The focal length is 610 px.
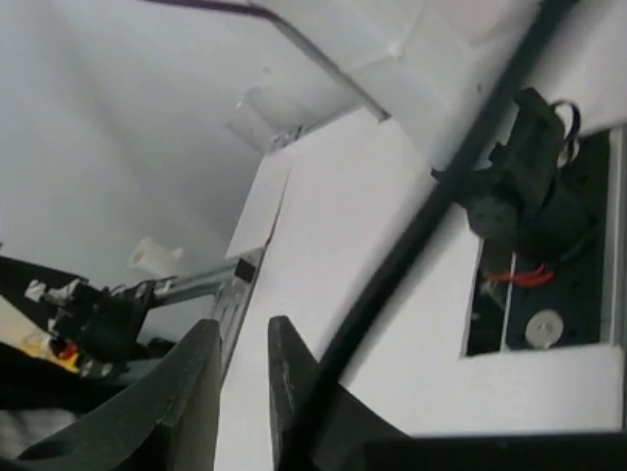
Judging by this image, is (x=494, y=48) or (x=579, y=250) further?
(x=494, y=48)

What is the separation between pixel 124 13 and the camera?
909mm

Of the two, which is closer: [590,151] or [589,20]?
[590,151]

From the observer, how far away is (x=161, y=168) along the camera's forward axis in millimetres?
1228

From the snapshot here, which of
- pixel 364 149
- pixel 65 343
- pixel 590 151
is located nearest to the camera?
pixel 590 151

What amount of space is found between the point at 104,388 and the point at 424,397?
0.694m

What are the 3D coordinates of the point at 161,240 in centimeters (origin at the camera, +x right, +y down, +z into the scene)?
(-37.2, 1.3, 147.5)

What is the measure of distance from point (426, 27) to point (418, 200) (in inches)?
12.66

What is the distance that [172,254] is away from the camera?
1.012m

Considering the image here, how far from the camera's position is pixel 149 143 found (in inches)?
45.96

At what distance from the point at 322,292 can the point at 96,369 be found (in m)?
0.539

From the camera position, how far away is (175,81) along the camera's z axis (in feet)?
3.300

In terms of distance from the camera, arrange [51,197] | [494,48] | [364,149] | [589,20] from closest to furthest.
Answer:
1. [589,20]
2. [494,48]
3. [364,149]
4. [51,197]

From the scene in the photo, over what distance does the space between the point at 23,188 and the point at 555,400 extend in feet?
4.225

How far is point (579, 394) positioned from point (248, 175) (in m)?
0.838

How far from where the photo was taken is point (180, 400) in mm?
90

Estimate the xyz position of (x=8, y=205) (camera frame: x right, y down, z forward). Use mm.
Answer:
(-751, -75, 1451)

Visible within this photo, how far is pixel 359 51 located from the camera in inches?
14.13

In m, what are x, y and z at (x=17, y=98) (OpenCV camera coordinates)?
(-0.562, -0.261, 1.124)

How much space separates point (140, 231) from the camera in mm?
1459

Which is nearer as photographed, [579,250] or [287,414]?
[287,414]

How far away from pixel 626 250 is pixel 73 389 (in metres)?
0.899

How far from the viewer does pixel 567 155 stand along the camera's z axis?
1.791ft
